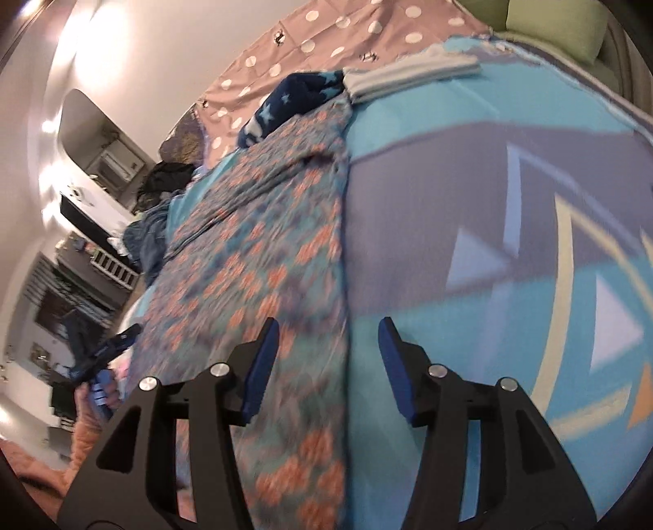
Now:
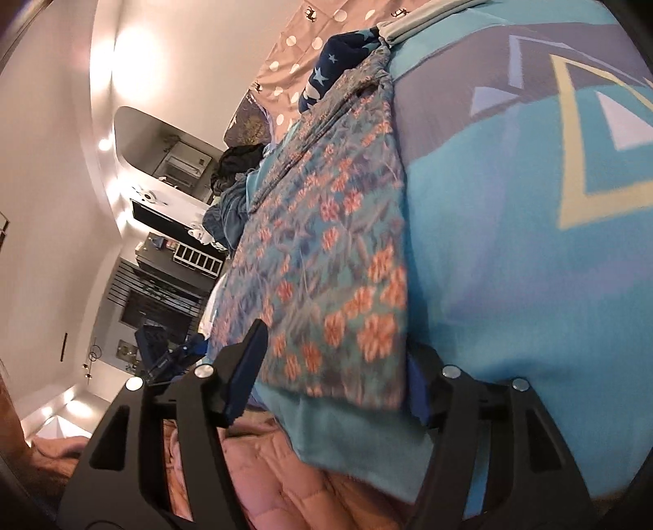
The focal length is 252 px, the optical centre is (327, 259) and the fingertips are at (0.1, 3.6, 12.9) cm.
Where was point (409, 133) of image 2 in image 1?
[362, 269]
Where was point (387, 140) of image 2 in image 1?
[333, 273]
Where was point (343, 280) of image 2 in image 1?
[271, 436]
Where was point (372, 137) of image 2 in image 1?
[312, 249]
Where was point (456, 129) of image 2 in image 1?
[425, 299]
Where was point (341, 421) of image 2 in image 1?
out of view
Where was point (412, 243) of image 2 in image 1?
[354, 436]
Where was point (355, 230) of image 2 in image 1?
[284, 387]
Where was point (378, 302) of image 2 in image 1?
[315, 486]
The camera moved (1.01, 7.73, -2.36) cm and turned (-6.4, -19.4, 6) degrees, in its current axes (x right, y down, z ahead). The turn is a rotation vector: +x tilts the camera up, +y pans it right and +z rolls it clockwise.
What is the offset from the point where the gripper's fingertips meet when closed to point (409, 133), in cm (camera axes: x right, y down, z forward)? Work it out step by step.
Same point in image 1: (362, 269)
Lens distortion: too large to triangulate
Depth by eye ~ 16.0 cm
Right of the camera ~ 6.1 cm
Down from the camera ~ -9.2 cm
From the fingertips = (right, down, depth) - fingertips = (6.1, -9.2, 16.0) - (0.1, 3.6, 12.9) = (6.0, -12.8, 3.1) cm
Would closing now pinch that exact spot? no
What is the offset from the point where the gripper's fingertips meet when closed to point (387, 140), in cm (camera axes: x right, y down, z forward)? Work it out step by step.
Same point in image 1: (333, 273)
Lens distortion: too large to triangulate
Depth by eye ~ 16.9 cm
Right of the camera ~ 4.5 cm
Down from the camera ~ -8.9 cm
From the fingertips = (right, down, depth) - fingertips = (4.5, -8.9, 16.9) - (0.1, 3.6, 12.9) = (4.4, -12.5, 4.0) cm
Would closing now pinch that exact spot? no
